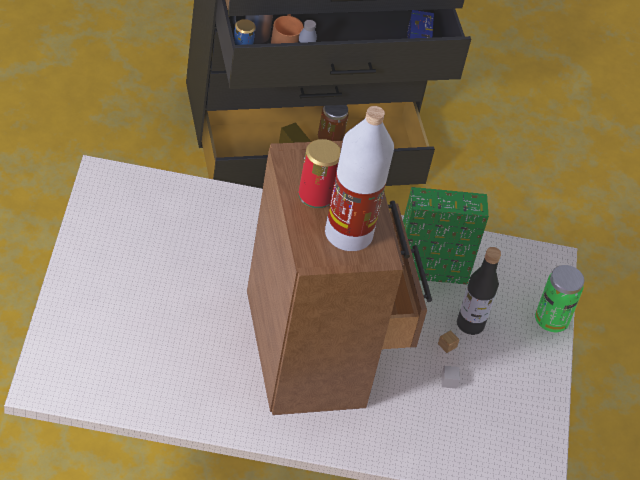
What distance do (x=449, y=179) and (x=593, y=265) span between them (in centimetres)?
49.3

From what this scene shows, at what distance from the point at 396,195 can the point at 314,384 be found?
5.671 ft

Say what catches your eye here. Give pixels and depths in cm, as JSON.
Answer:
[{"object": "can", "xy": [319, 173], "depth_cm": 305.0}, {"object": "bottle", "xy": [360, 183], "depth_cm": 293.5}]

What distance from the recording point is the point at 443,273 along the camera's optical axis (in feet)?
11.809

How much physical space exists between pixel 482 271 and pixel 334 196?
0.528m

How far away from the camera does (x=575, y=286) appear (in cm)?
347.4

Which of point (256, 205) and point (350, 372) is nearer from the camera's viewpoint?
point (350, 372)

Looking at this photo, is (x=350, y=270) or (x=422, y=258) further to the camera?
(x=422, y=258)

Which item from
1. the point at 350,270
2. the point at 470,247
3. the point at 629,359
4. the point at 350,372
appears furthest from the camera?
the point at 629,359

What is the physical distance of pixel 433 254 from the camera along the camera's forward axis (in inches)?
139.86

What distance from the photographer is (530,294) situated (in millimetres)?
3633

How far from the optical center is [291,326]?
3131 millimetres

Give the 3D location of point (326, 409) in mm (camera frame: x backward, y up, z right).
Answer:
(-3365, -333, 13)

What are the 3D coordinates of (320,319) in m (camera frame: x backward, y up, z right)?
(-3.130, -0.145, 0.001)

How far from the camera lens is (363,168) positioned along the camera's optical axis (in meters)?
2.906

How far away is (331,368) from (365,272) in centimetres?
29.0

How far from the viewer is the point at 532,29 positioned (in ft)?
18.043

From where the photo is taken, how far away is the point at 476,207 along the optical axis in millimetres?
3471
